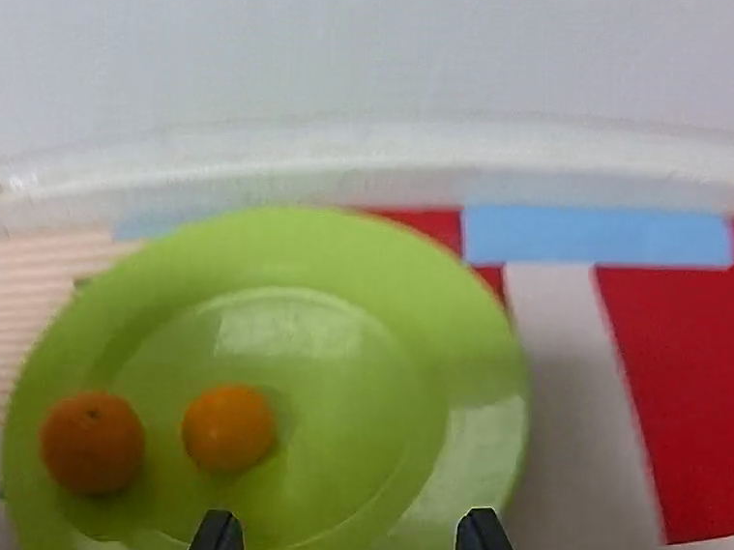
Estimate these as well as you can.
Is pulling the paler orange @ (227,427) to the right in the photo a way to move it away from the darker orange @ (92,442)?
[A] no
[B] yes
[B]
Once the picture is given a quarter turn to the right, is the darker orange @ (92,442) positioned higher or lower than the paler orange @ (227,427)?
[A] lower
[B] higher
[B]
